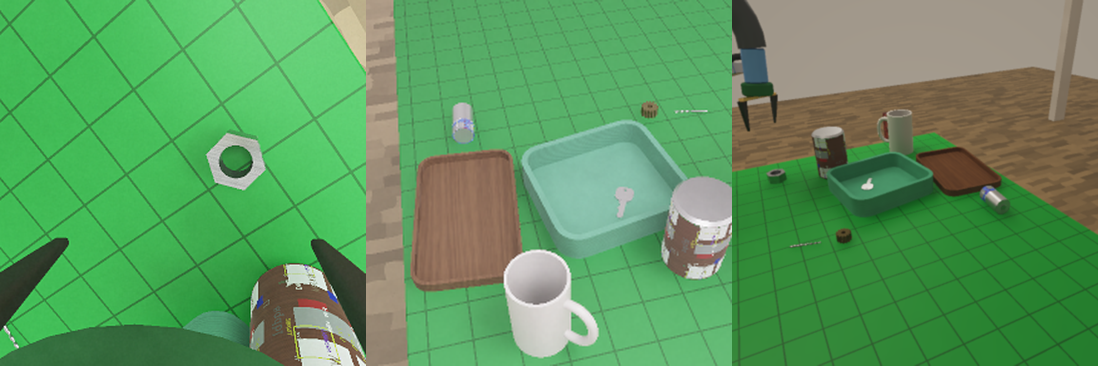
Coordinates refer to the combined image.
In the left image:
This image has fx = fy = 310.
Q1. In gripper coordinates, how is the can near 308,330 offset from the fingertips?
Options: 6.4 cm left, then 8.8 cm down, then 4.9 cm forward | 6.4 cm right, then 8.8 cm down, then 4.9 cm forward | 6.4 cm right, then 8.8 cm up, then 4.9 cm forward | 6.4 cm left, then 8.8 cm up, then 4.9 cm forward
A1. 6.4 cm right, then 8.8 cm down, then 4.9 cm forward

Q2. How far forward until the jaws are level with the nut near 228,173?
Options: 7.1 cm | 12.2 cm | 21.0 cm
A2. 12.2 cm

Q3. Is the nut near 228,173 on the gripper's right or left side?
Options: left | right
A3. right

